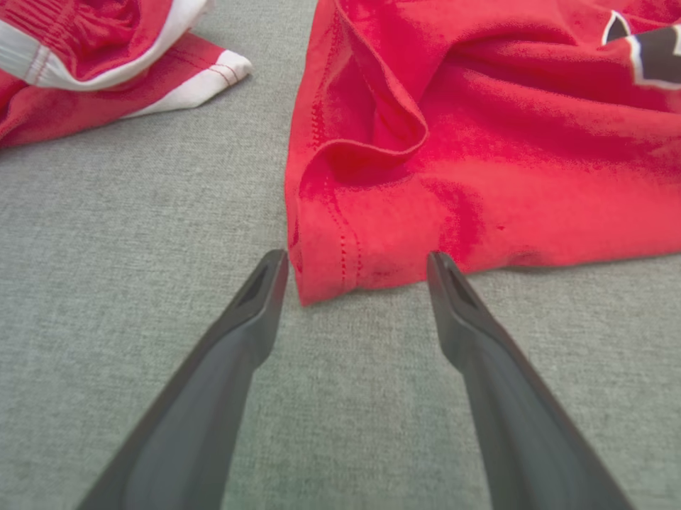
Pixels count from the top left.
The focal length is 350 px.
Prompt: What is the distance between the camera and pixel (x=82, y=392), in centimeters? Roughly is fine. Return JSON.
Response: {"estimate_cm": 11}

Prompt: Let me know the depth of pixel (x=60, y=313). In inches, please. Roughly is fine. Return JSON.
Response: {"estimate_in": 5}

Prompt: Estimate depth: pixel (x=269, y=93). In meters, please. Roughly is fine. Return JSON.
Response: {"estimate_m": 0.17}

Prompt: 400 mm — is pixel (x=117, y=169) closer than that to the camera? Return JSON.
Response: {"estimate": true}

